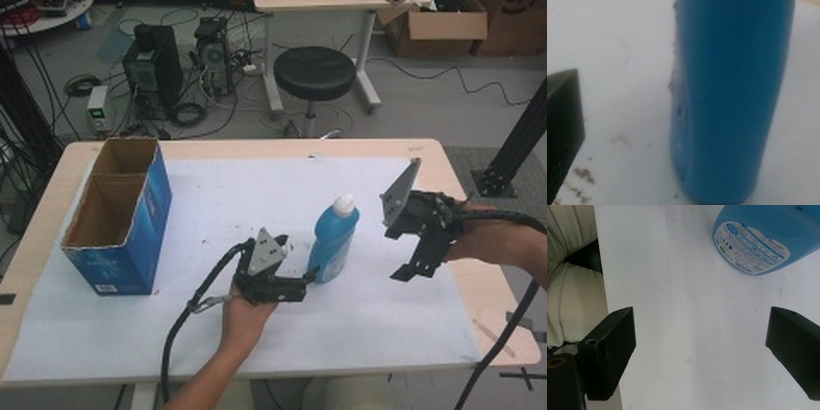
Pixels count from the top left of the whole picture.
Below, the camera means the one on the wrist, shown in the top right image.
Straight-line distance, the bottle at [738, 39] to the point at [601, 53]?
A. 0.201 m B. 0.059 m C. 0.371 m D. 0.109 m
A.
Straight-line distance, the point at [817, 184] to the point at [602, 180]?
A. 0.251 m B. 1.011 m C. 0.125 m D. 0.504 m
C.
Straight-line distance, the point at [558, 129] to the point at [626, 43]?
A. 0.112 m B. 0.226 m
B.
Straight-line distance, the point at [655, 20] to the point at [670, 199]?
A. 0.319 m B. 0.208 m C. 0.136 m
B.
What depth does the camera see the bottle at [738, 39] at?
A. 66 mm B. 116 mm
B.
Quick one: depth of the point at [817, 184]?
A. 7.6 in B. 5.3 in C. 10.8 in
A.
